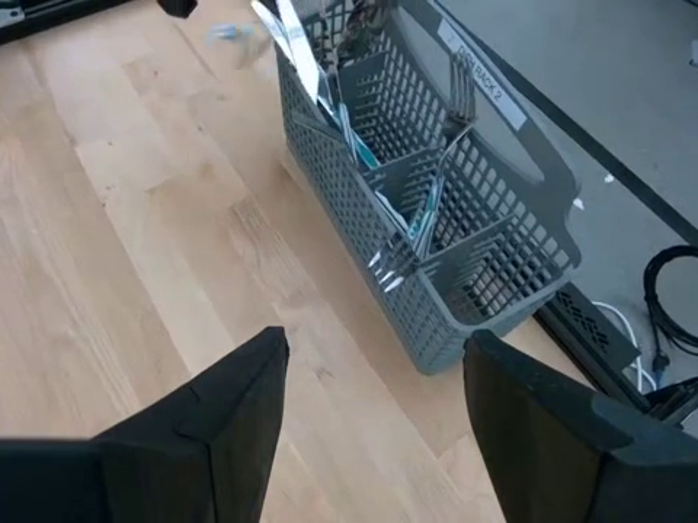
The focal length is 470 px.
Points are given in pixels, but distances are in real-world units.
Can you estimate how far pixel <543, 45> is from pixel <695, 263>?
Answer:
1.05 m
What is the distance between the camera and pixel <332, 192>?
Answer:
0.44 m
Determine the additional camera distance of pixel <650, 55> over pixel <695, 263>.
Answer:
0.53 m
